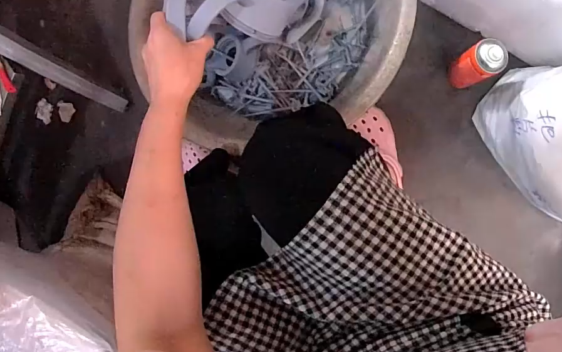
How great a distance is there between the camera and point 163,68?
36.6 cm

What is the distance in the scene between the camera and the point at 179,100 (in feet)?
1.21

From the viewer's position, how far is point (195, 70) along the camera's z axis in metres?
0.38

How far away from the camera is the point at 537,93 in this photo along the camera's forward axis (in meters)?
0.51

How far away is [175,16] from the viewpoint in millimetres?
397

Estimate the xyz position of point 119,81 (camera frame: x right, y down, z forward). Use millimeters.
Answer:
(-444, -224, 939)

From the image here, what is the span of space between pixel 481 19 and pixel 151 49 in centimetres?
64.1

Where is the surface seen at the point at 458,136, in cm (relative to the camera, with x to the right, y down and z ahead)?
(38.4, -8.3, 77.3)

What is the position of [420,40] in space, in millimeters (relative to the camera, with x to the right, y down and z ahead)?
(292, -294, 757)

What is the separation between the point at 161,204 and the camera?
1.065 ft

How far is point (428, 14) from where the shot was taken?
74.1 cm

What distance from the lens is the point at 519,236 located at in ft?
2.55

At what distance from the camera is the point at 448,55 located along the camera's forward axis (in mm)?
750
